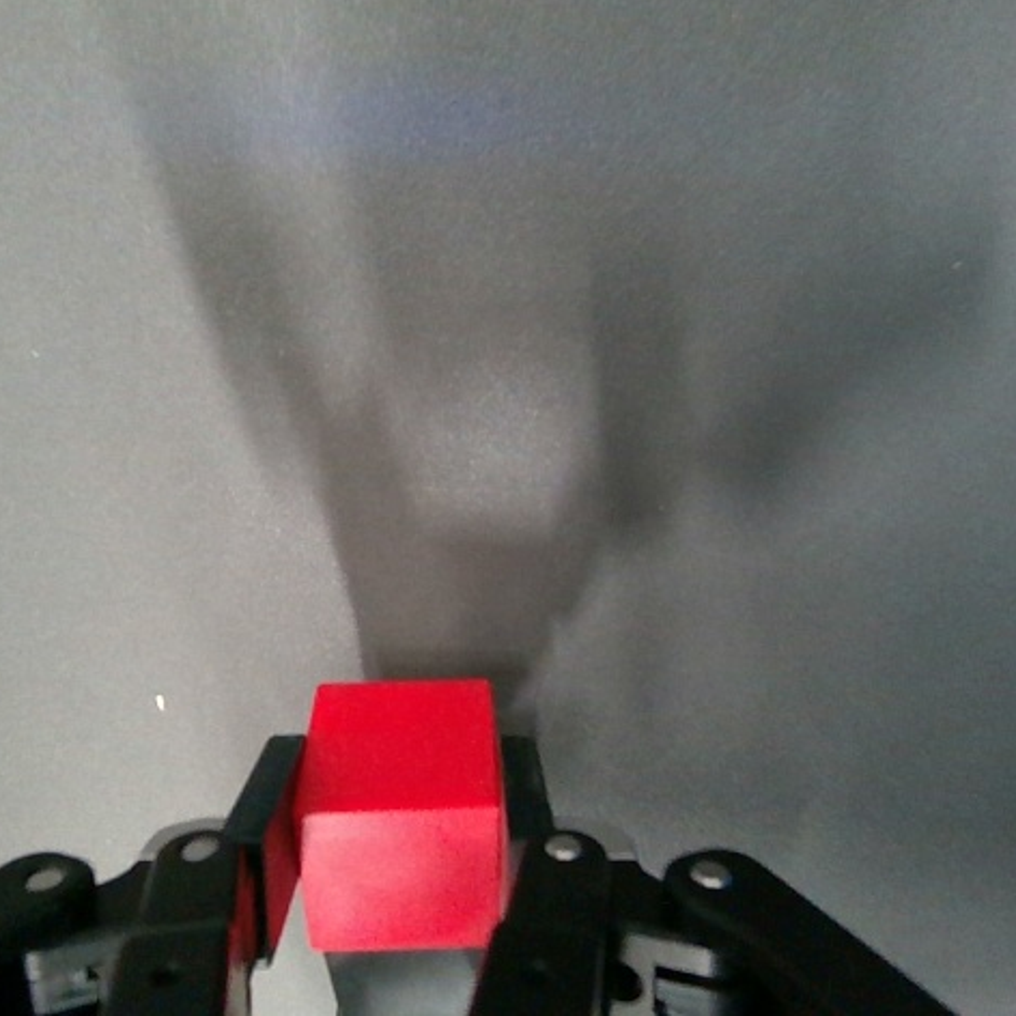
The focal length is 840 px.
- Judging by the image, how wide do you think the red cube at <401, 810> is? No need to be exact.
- 3 cm
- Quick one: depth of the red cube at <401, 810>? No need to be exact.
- 14 cm
